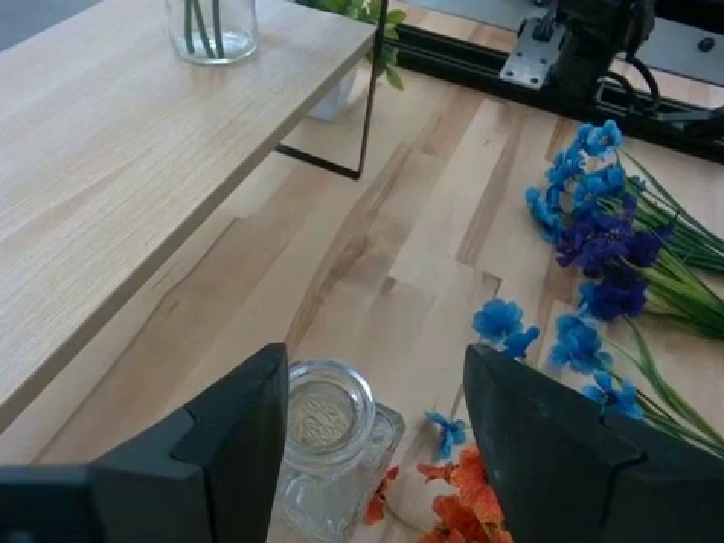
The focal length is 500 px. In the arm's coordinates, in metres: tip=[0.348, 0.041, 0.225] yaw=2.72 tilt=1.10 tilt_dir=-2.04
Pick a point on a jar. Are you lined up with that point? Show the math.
Jar: pixel (345, 429)
Going straight down, the gripper lands at: (326, 534)
Offset right in the picture ≈ 0.003 m
Offset up in the picture ≈ 0.029 m
Picture right, in the arm's axes = (cos(yaw), sin(yaw)) = (cos(2.72), sin(2.72)) = (-0.912, 0.409)
Picture up, in the arm's axes = (-sin(yaw), cos(yaw)) = (-0.409, -0.912)
Move = offset right × picture right + offset up × picture up = 0.003 × (-0.912, 0.409) + 0.029 × (-0.409, -0.912) = (-0.015, -0.025) m
New position = tip + move = (0.348, 0.041) + (-0.015, -0.025) = (0.333, 0.016) m
Distance to move = √((-0.015)² + (-0.025)²) = 0.029 m
Lined up (within 0.02 m)? 0.029 ≥ 0.02, so no
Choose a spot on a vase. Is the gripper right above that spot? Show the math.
Vase: pixel (212, 23)
Going straight down, the gripper lands at: (326, 534)
Offset right in the picture ≈ -0.085 m
Offset up in the picture ≈ 0.266 m
Picture right, in the arm's axes = (cos(yaw), sin(yaw)) = (cos(2.72), sin(2.72)) = (-0.912, 0.409)
Picture up, in the arm's axes = (-sin(yaw), cos(yaw)) = (-0.409, -0.912)
Move = offset right × picture right + offset up × picture up = -0.085 × (-0.912, 0.409) + 0.266 × (-0.409, -0.912) = (-0.031, -0.277) m
New position = tip + move = (0.348, 0.041) + (-0.031, -0.277) = (0.317, -0.236) m
Distance to move = √((-0.031)² + (-0.277)²) = 0.279 m
Lined up (within 0.02 m)? 0.279 ≥ 0.02, so no
